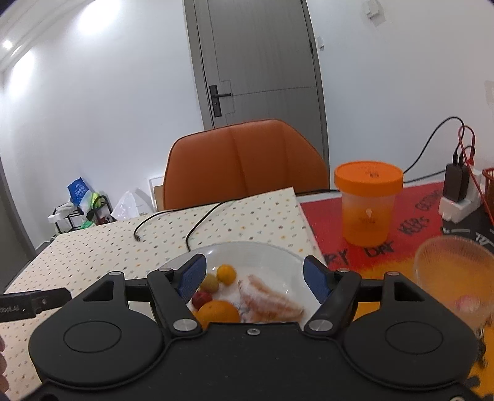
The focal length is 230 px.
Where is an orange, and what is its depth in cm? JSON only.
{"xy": [225, 273], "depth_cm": 26.5}
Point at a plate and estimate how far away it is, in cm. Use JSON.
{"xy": [277, 266], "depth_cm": 26.8}
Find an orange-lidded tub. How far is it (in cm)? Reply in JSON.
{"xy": [369, 185], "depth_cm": 26.3}
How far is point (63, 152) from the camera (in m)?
1.560
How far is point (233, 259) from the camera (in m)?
0.296
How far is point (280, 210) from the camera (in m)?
0.460
